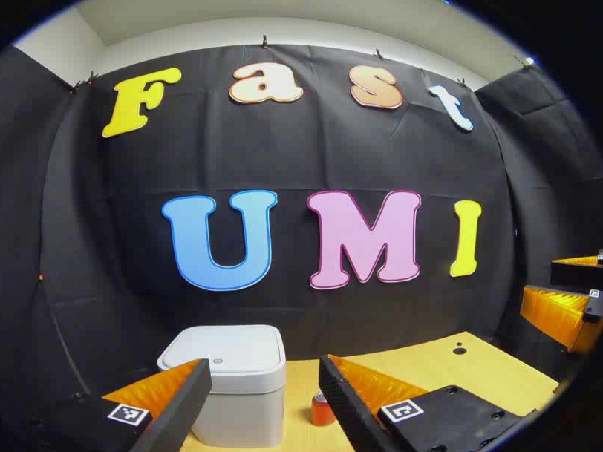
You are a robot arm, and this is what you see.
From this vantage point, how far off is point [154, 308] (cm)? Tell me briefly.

Approximately 64.6 cm.

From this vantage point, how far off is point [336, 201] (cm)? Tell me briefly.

Approximately 70.6 cm.

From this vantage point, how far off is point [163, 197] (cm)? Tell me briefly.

Approximately 65.2 cm.

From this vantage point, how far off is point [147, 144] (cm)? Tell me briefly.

Approximately 65.1 cm.

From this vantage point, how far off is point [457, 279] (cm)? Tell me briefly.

Approximately 74.6 cm.

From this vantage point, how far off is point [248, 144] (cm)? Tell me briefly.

Approximately 69.3 cm.

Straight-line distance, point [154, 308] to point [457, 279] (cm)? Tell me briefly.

About 110.4 cm.

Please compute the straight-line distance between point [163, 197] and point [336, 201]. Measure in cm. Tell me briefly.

Close to 53.7 cm.

